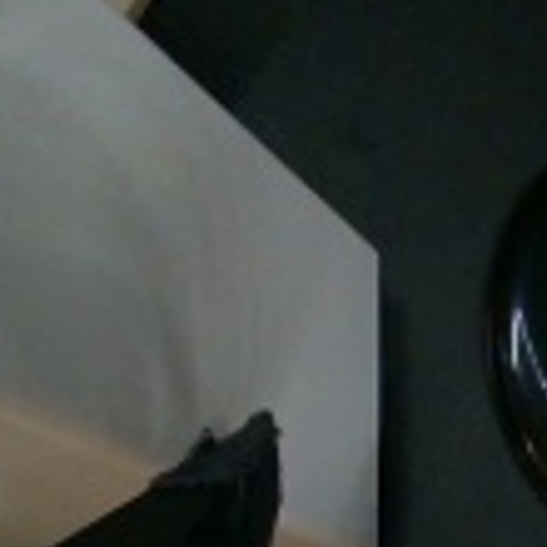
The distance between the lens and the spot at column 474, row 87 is 28.9 cm.
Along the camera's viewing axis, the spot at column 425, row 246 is 27.3 cm out.
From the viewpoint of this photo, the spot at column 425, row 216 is 27.6 cm away.
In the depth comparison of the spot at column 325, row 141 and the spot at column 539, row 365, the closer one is the spot at column 539, row 365.
